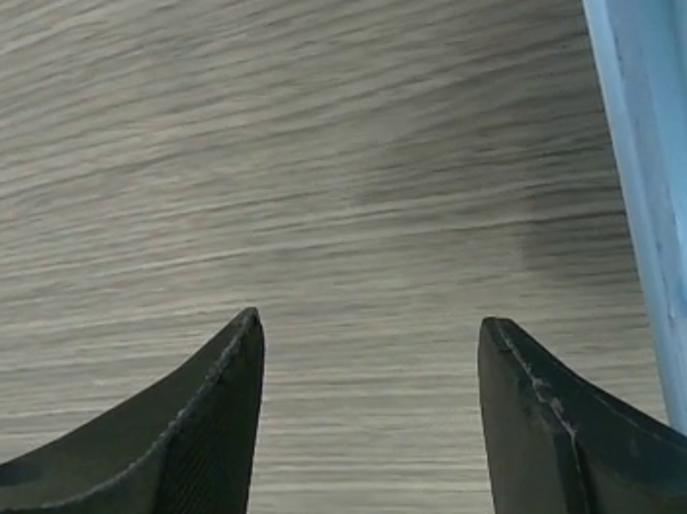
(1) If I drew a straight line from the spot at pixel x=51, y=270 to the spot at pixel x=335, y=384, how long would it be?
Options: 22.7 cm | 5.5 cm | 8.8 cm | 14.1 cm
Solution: 8.8 cm
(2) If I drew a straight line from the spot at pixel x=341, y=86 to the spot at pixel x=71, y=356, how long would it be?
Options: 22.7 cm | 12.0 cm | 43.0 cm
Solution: 12.0 cm
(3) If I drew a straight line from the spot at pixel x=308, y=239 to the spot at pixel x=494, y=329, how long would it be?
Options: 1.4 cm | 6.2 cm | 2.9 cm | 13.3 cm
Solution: 6.2 cm
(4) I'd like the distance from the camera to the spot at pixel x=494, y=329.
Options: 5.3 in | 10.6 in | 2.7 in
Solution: 5.3 in
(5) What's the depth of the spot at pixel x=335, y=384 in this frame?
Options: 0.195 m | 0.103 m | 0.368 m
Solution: 0.195 m
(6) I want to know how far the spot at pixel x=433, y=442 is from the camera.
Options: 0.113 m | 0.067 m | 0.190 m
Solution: 0.190 m
